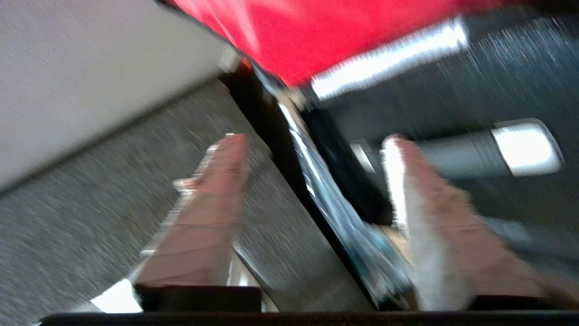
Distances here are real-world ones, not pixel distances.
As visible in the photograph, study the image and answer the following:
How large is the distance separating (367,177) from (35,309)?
675 millimetres

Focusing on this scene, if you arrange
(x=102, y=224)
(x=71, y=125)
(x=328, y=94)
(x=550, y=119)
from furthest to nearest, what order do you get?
1. (x=102, y=224)
2. (x=71, y=125)
3. (x=328, y=94)
4. (x=550, y=119)

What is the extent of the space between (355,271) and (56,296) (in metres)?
0.705

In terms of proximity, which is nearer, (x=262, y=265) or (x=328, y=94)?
(x=328, y=94)

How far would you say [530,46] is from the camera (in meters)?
0.168

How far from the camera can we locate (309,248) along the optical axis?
0.802 m

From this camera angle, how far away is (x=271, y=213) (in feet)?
2.519

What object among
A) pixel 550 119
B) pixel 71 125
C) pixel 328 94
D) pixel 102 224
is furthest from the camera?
pixel 102 224

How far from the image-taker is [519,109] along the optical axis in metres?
0.191

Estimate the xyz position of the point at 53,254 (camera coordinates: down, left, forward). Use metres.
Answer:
(0.180, 0.471, 0.573)

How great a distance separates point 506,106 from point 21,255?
2.590ft

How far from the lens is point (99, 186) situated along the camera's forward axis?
0.603 metres

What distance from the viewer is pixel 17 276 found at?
555 millimetres

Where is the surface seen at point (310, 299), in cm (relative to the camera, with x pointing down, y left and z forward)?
(36.9, -5.5, 78.9)

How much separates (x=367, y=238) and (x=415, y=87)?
0.579 m

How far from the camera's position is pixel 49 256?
572 mm

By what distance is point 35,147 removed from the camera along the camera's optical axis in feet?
1.519

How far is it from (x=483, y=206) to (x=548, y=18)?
163mm

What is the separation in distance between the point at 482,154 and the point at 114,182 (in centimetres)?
65.0

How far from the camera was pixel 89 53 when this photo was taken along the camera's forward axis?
0.331m

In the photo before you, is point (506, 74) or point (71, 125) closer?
point (506, 74)

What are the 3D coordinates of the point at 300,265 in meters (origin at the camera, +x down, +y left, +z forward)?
(0.274, -0.029, 0.787)

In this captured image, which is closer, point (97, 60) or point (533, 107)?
point (533, 107)
